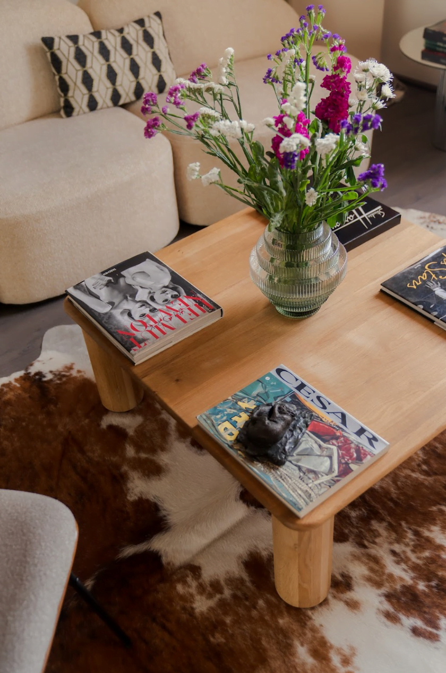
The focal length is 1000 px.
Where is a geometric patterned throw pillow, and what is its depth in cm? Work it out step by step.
Pixel: (110, 65)
Opposite edges: (57, 80), (167, 50)
Span in pixels = √((167 - 57)² + (80 - 50)²) = 114 px
Actual span ≈ 36.0 cm
Distance = focal length × actual span / span in pixels = 1000 × 36.0 / 114 = 315.8 cm
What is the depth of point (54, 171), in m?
2.848
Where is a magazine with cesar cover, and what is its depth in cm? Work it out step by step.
Pixel: (314, 448)
Opposite edges: (221, 402), (361, 469)
Span in pixels = √((361 - 221)² + (469 - 402)²) = 155 px
Actual span ≈ 30.1 cm
Distance = focal length × actual span / span in pixels = 1000 × 30.1 / 155 = 194.2 cm
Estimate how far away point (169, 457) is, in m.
2.434
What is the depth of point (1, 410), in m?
2.606
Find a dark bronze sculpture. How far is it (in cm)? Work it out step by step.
Pixel: (274, 431)
Opposite edges: (243, 449), (310, 411)
Span in pixels = √((310 - 243)² + (449 - 411)²) = 77 px
Actual span ≈ 14.7 cm
Distance = focal length × actual span / span in pixels = 1000 × 14.7 / 77 = 190.9 cm
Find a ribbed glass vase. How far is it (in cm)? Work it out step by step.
Pixel: (298, 268)
Opposite edges: (253, 281), (346, 256)
Span in pixels = √((346 - 253)² + (281 - 256)²) = 96 px
Actual span ≈ 20.4 cm
Distance = focal length × actual span / span in pixels = 1000 × 20.4 / 96 = 212.5 cm
